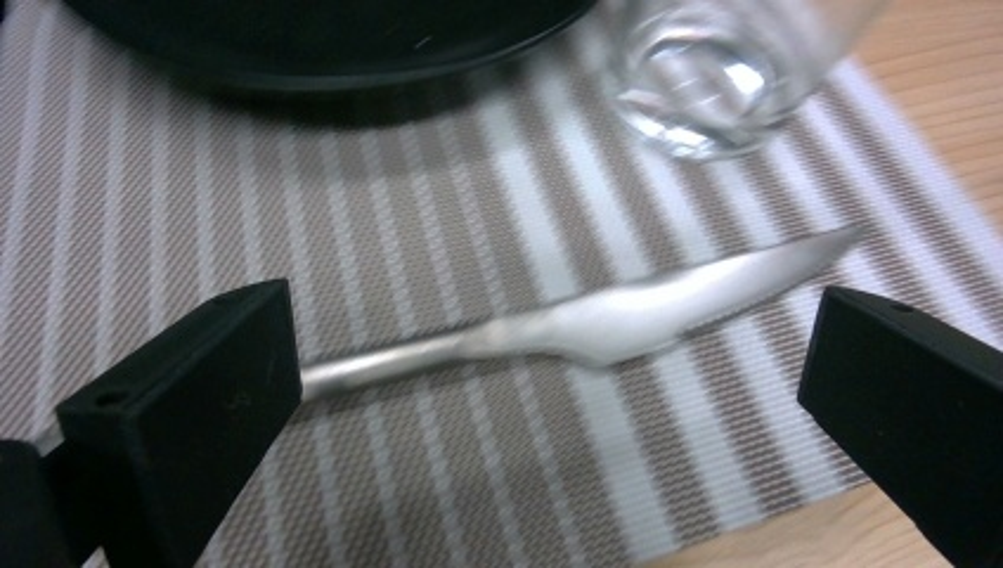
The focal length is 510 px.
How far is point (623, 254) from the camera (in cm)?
15.2
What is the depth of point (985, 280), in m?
0.155
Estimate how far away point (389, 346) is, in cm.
12.9
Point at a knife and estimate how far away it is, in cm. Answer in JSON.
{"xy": [616, 320], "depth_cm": 13.8}
